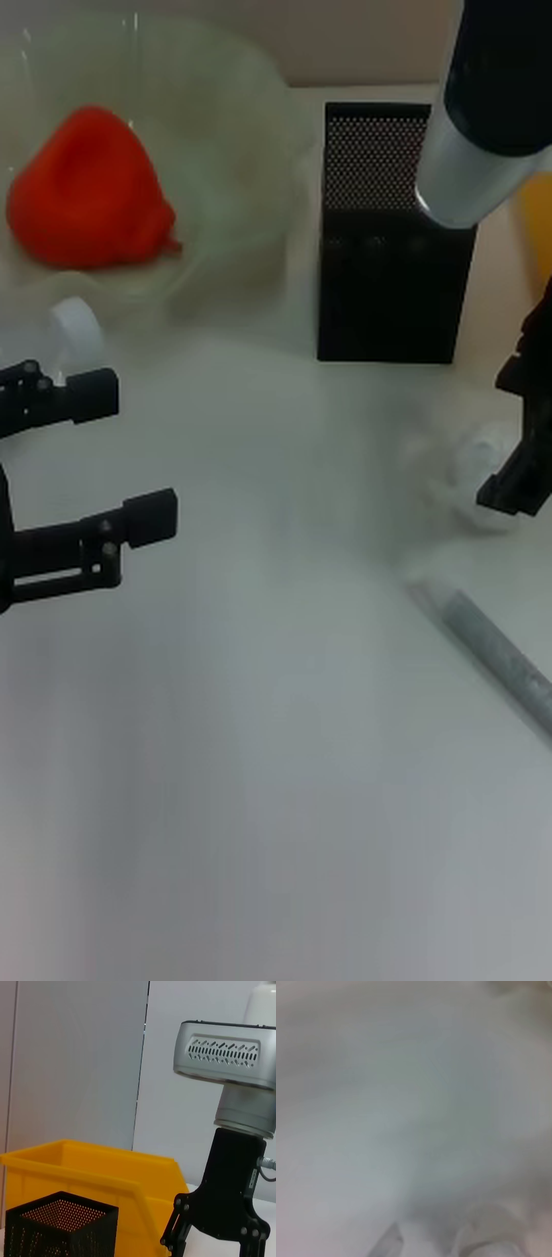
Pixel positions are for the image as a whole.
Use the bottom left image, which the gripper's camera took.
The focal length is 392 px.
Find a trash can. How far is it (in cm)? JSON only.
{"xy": [97, 1175], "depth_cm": 43.7}
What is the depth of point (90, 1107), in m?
0.723
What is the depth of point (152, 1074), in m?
0.894
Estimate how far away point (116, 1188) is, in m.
0.433
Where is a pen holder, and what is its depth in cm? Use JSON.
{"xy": [59, 1230], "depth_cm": 31.9}
